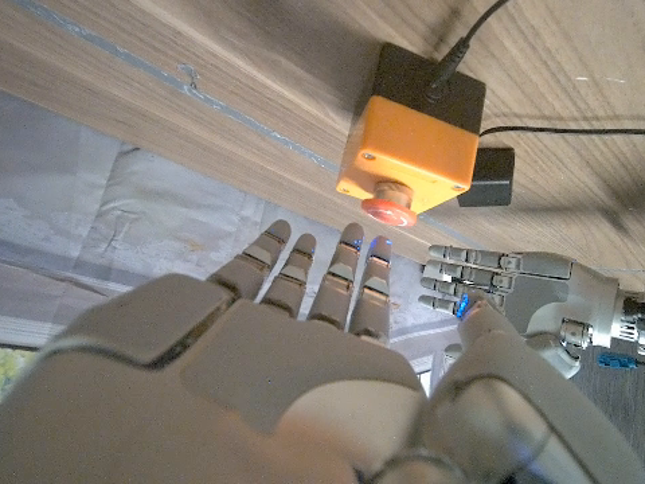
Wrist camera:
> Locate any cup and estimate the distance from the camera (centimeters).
Can't see any cup.
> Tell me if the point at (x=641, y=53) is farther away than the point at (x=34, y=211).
No.
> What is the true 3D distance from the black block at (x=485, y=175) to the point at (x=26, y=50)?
43.7 cm.
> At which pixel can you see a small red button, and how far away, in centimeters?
(x=391, y=210), 19.0 cm
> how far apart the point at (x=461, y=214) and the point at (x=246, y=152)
30.1 cm.
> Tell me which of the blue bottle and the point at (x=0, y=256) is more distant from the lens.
Blue bottle not found.
